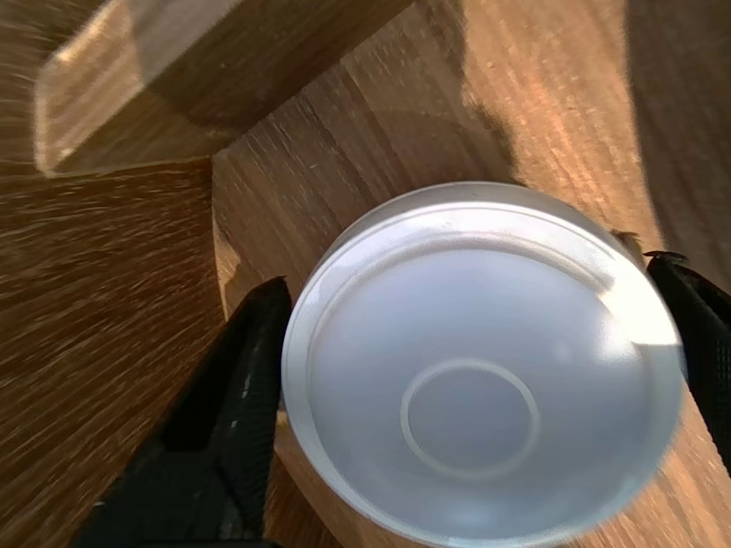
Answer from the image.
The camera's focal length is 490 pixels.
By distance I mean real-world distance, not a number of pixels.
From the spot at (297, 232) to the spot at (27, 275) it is 6.8 centimetres.
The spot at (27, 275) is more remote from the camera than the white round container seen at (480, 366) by 2.2 centimetres.
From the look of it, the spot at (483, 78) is 12.3 centimetres from the camera.
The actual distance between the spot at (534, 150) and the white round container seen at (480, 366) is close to 6.9 centimetres.
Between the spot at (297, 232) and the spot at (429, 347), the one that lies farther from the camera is the spot at (297, 232).
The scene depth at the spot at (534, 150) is 12.4 centimetres.
